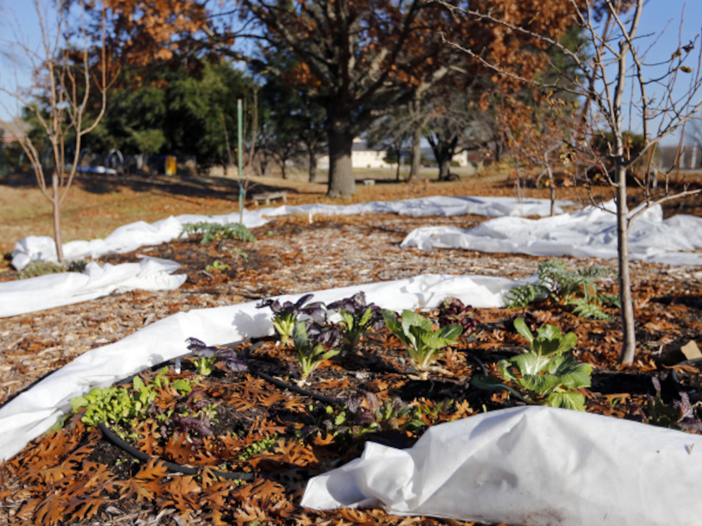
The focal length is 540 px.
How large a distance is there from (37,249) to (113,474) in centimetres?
589

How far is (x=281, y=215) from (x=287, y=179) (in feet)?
57.2

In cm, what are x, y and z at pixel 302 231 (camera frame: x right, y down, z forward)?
(-76, -49, 848)

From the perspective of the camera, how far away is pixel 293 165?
1703 inches

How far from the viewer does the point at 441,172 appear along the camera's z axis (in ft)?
101

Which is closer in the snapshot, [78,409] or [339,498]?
[339,498]

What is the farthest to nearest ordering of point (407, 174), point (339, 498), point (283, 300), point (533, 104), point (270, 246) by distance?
point (407, 174)
point (533, 104)
point (270, 246)
point (283, 300)
point (339, 498)

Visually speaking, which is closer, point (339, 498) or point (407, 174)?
point (339, 498)

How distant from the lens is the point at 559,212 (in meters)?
10.5

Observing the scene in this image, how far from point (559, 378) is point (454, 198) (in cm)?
1006

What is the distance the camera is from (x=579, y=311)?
4034 mm

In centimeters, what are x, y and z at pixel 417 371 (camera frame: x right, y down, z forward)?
(38, 63, 317)

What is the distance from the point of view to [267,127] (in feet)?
97.9

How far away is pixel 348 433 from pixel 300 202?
13111 millimetres

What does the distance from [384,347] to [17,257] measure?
5795 mm

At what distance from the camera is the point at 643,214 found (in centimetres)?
871

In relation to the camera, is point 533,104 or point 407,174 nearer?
point 533,104

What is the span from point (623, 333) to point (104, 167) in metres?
30.4

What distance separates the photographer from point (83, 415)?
2.69 m

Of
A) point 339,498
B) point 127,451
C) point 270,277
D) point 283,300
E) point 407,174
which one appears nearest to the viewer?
point 339,498

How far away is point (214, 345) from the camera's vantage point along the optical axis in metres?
3.65

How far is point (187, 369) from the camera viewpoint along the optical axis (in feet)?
11.0

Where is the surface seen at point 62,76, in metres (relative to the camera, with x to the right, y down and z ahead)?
(-3.23, -2.09, 6.02)
